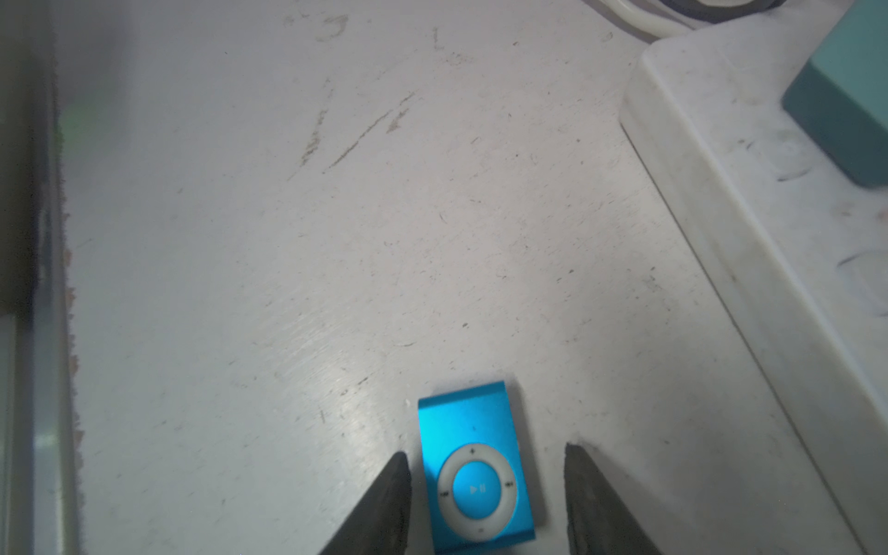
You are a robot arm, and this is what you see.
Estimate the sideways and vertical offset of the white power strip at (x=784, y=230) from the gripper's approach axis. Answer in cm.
Go 9.0 cm right and 6.2 cm up.
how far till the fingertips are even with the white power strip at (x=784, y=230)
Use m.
Looks like 0.024 m.
